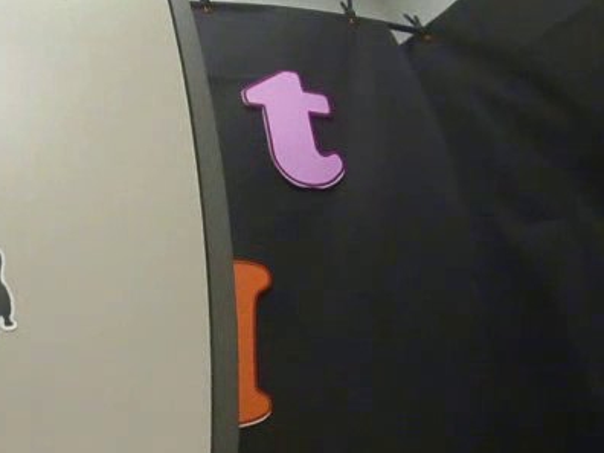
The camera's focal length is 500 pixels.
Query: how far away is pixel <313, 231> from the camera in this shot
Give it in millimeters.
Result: 915 millimeters
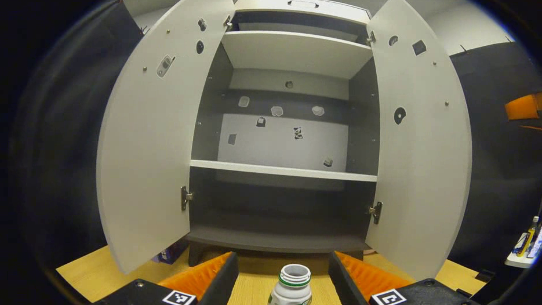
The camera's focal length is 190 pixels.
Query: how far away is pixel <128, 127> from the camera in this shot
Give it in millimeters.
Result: 199 millimeters
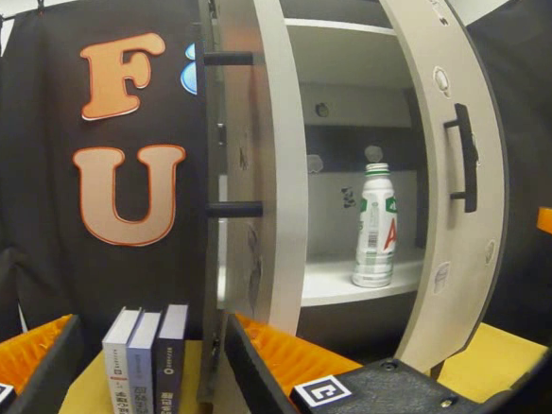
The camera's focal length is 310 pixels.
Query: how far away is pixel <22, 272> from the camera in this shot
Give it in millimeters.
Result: 607 millimeters
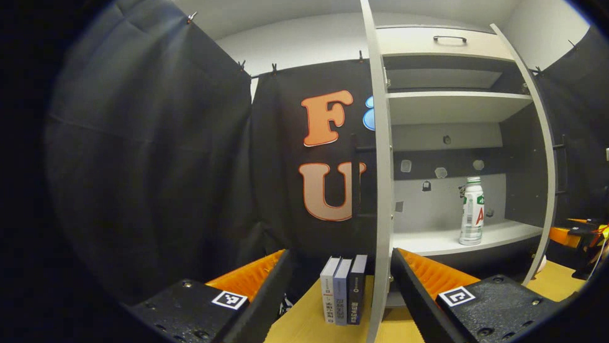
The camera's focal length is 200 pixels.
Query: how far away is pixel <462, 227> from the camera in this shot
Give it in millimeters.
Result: 379 millimeters
